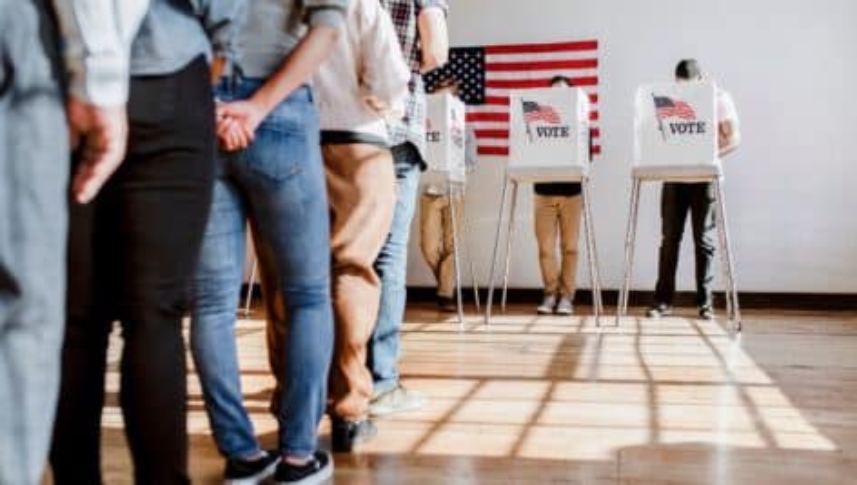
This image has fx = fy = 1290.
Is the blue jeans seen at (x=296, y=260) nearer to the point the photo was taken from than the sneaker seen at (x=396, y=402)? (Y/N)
Y
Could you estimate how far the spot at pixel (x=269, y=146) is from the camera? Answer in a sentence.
The spot at pixel (x=269, y=146) is at a depth of 3.91 m.
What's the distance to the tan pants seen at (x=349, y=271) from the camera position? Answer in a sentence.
In this image, the depth of the tan pants seen at (x=349, y=271) is roughly 4.40 m.
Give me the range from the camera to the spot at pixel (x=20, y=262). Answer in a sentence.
The distance from the camera to the spot at pixel (x=20, y=262) comes out to 3.22 m.
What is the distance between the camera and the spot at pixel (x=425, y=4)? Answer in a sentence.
Looking through the camera, the spot at pixel (x=425, y=4) is about 4.70 m away.
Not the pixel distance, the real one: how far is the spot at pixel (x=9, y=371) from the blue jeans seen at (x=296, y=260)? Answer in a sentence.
From the spot at pixel (x=9, y=371) to the blue jeans seen at (x=296, y=260) it is 1.03 m.
